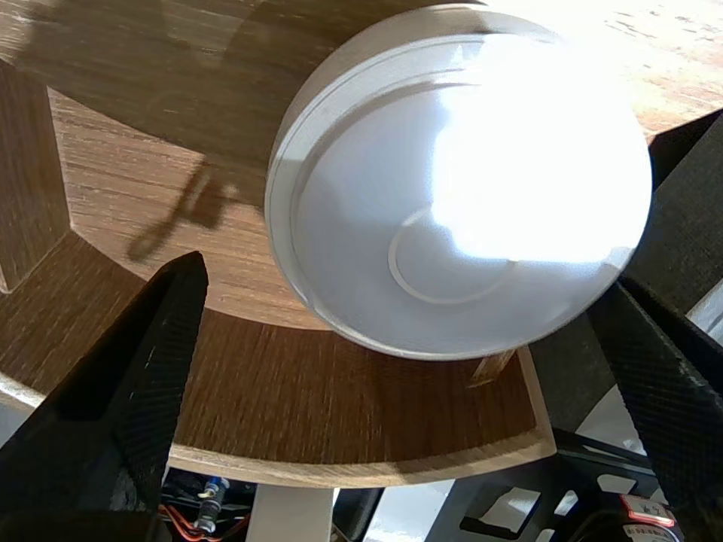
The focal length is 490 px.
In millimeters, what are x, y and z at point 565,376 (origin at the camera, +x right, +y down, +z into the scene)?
(292, 152, 705)

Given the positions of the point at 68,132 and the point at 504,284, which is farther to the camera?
the point at 68,132

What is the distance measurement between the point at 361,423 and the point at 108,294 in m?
0.176

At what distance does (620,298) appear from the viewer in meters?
0.101

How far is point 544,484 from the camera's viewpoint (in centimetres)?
39.8

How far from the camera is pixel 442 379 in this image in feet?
0.939

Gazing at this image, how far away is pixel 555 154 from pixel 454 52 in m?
0.026

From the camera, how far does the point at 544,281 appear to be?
0.104m

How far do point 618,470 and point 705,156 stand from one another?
415 millimetres

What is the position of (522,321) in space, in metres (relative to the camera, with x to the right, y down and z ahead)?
(0.036, 0.012, 0.112)

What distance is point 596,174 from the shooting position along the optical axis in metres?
0.091

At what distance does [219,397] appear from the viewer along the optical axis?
0.934ft

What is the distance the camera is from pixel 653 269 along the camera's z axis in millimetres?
614

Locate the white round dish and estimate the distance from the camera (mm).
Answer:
(459, 187), 92 mm

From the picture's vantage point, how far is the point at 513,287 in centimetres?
10.5

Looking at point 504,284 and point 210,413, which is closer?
point 504,284

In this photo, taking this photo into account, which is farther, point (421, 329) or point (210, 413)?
point (210, 413)

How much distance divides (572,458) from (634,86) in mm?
337
